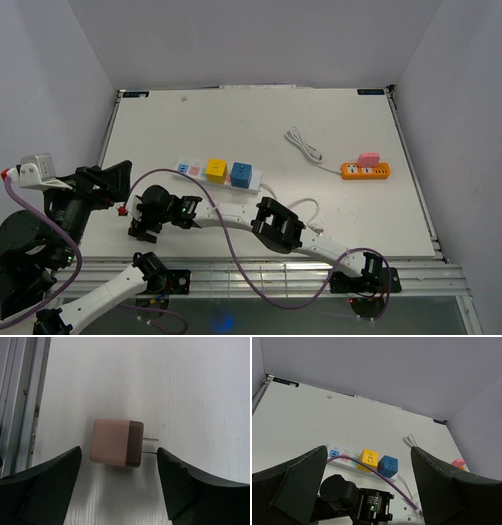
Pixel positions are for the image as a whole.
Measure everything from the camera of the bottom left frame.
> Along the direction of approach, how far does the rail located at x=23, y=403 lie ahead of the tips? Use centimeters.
5.3 centimeters or so.
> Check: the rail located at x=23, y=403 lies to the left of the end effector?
Yes.
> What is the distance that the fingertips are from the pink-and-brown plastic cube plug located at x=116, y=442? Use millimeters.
I estimate 20 millimeters.
